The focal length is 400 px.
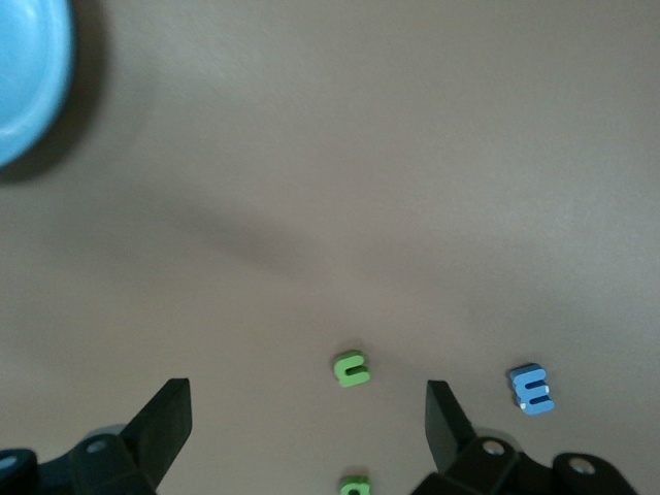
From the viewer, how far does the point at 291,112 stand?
26.9 cm

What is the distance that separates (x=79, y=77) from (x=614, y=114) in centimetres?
35.7

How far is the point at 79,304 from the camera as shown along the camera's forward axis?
30.9 centimetres

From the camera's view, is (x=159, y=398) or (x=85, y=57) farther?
(x=85, y=57)

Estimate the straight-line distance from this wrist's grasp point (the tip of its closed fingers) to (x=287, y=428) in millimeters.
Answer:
182

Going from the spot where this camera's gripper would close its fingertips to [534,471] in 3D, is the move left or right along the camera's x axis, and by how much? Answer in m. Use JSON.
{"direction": "right", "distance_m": 0.062}

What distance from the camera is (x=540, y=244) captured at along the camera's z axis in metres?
0.281

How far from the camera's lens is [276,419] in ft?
1.061

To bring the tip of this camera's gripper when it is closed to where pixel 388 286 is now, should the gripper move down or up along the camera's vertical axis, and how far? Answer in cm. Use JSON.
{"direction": "up", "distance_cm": 3.7}

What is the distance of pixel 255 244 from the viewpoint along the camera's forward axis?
29.1 cm

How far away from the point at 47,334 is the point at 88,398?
62 millimetres

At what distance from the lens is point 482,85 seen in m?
0.259

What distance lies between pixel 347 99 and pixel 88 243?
21.8cm

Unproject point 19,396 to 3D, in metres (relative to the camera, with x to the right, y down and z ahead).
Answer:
(-0.262, 0.121, 0.331)

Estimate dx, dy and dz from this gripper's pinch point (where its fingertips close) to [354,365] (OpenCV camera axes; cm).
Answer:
(2.6, 2.4, 13.8)

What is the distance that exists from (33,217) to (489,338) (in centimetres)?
35.2

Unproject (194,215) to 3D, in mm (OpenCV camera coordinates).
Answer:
(-100, -27, 289)

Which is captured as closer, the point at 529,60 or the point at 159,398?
the point at 159,398

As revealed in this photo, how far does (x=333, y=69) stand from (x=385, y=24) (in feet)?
0.140

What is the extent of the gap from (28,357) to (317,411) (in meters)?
0.239

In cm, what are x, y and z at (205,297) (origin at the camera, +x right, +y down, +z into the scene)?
(-9.7, 3.5, 30.3)

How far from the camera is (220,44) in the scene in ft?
0.858

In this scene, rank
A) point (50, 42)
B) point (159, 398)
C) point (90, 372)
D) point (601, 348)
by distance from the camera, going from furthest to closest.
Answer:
point (90, 372), point (601, 348), point (50, 42), point (159, 398)

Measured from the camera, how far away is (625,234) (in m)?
0.276

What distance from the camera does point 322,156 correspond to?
27.5 centimetres

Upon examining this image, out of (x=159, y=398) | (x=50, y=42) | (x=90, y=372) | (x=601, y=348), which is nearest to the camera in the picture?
(x=159, y=398)

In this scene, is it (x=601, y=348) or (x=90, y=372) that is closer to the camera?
(x=601, y=348)
